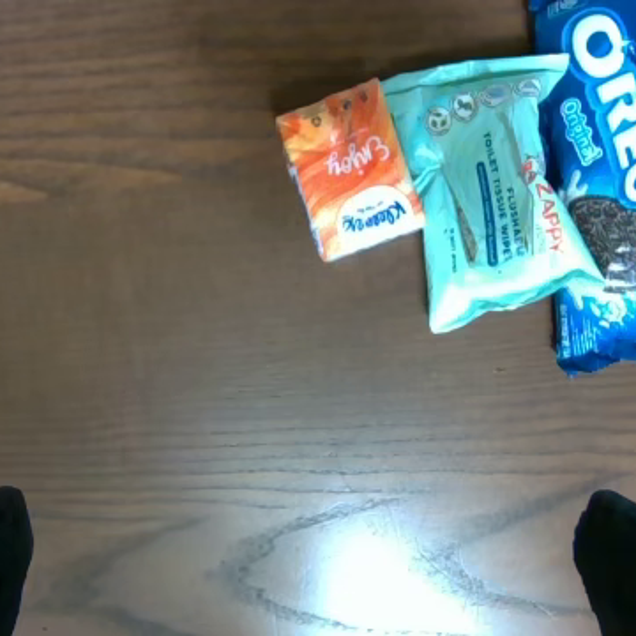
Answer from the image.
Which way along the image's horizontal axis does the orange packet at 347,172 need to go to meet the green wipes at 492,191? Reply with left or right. right
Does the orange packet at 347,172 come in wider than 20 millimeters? yes
